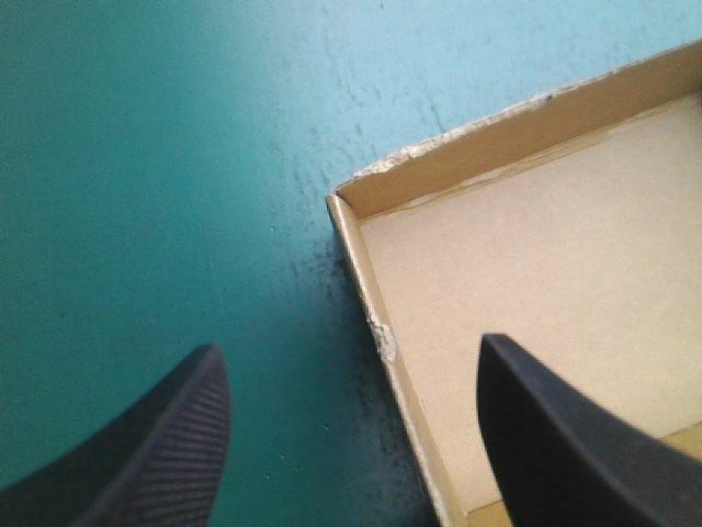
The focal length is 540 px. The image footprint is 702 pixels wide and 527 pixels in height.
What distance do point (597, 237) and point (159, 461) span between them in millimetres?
310

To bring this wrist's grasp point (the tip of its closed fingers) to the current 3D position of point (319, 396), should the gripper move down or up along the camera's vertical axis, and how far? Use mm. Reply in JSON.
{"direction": "down", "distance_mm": 64}

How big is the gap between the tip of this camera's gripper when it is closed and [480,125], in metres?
0.14

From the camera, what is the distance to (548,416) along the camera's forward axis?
8.3cm

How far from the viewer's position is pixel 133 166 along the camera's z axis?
342mm

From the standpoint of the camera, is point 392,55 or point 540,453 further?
point 392,55

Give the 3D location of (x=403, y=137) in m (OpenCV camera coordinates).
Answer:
(0.036, -0.062, 0.341)

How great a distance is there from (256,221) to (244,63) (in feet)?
0.34

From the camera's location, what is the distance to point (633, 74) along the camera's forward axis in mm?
243

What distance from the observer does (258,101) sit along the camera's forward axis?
345 millimetres

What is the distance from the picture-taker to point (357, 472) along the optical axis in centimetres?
31.8

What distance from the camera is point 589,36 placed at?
34.5 centimetres

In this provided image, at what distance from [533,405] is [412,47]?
0.978ft

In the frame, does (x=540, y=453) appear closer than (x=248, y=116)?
Yes

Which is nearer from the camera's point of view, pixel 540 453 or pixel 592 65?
pixel 540 453

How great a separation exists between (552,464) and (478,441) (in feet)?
0.84

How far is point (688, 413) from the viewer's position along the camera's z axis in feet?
1.05

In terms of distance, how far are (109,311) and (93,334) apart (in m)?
0.02

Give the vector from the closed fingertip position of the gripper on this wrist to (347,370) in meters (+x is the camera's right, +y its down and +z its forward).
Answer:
(-0.001, 0.049, 0.205)

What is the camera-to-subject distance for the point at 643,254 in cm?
33.0

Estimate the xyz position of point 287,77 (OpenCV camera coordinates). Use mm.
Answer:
(-37, -102, 347)

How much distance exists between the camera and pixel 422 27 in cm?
34.8

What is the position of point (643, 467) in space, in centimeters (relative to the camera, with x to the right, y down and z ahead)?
(3.7, 2.9, 6.9)

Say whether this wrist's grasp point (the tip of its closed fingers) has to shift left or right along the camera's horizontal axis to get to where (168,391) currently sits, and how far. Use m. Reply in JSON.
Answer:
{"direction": "left", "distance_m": 0.032}

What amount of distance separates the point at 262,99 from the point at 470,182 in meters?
0.14
